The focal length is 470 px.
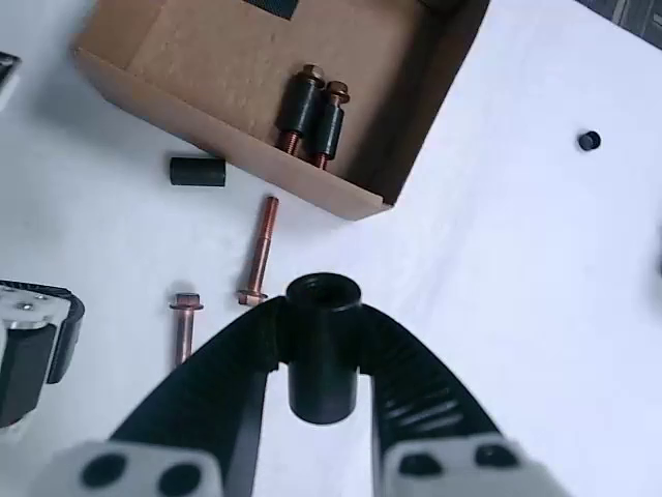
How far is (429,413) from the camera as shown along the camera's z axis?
9.1 centimetres

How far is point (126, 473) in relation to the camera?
73 mm

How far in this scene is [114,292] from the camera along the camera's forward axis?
0.292 m

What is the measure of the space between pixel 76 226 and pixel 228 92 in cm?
13.0

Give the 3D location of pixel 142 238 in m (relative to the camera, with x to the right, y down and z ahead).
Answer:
(-0.126, -0.006, 0.298)

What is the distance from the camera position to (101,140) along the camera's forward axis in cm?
29.9

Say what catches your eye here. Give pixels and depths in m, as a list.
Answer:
- upright black sleeve [323, 364]: 0.126 m
- white table [538, 269]: 0.353 m

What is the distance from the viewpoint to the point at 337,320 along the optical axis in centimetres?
12.2

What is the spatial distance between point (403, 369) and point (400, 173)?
19.5 cm

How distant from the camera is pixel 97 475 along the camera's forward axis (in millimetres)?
72

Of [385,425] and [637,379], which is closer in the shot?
[385,425]

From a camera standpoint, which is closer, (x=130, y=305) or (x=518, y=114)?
(x=130, y=305)

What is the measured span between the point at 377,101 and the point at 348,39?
0.049 meters

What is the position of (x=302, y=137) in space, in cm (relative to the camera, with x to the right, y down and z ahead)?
(-2.5, -7.5, 31.4)

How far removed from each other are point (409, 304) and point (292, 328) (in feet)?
0.702

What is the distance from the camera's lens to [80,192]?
0.963 feet

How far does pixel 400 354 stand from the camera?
11.3 centimetres

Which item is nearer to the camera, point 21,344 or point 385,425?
point 385,425
